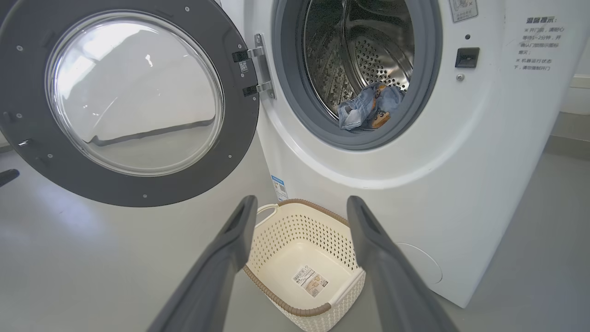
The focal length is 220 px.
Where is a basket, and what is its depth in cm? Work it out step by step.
Pixel: (302, 268)
Edge pixels: (262, 221), (354, 301)
Size in pixels = √((354 - 262)² + (301 - 221)²) = 122 px
Real size ≈ 28.4 cm
Distance = focal length × real size / size in pixels = 220 × 28.4 / 122 = 51.2 cm
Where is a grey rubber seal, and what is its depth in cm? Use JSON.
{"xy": [365, 139], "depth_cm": 40.7}
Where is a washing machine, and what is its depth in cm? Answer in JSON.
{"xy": [148, 82], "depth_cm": 40.1}
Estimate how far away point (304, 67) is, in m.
0.52
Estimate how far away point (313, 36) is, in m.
0.52
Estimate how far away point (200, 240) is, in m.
0.71
